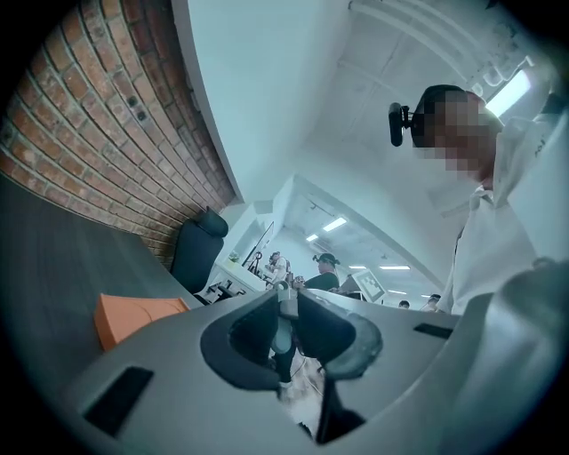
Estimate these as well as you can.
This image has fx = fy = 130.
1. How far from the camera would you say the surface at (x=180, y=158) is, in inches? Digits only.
21.5
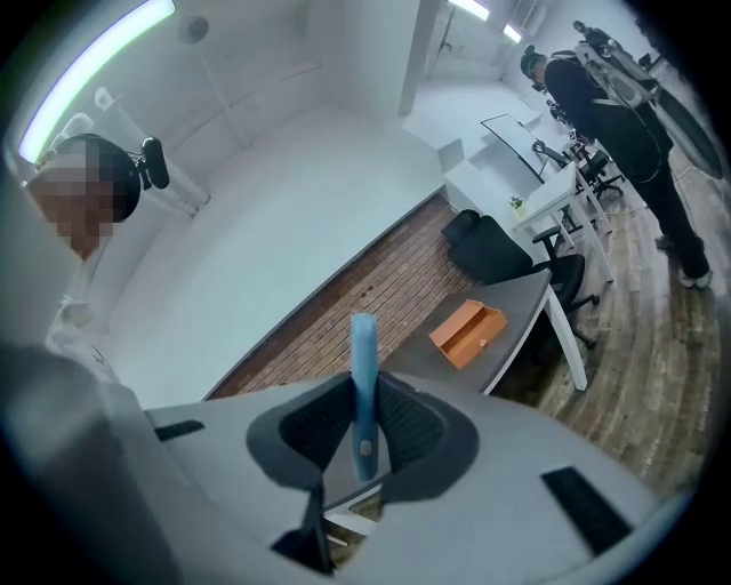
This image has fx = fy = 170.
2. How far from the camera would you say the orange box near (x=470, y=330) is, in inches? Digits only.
23.7
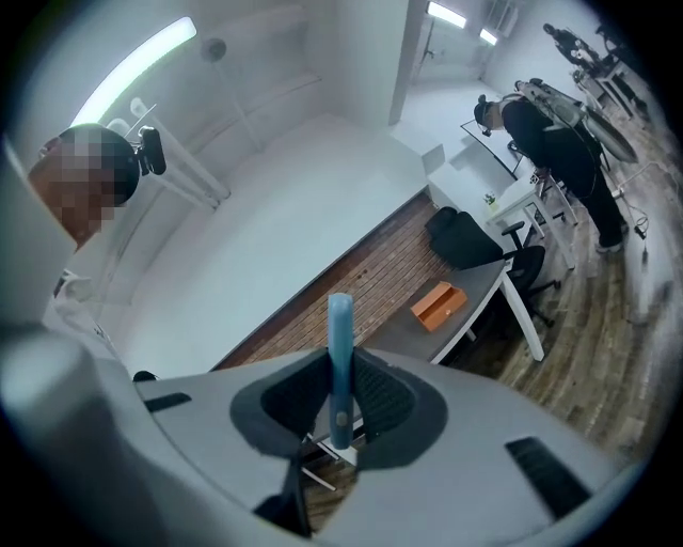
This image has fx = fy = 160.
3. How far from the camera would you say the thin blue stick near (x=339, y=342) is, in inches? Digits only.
3.8
